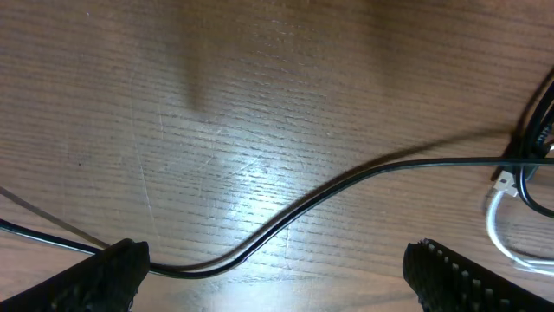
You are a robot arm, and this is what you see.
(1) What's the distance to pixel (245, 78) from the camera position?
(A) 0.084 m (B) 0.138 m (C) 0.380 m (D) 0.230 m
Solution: (B) 0.138 m
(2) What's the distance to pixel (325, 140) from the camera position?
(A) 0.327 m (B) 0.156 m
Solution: (B) 0.156 m
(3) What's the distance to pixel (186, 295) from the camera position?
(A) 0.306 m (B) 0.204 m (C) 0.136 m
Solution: (B) 0.204 m
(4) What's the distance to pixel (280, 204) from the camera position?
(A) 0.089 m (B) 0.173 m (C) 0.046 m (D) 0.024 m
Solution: (B) 0.173 m
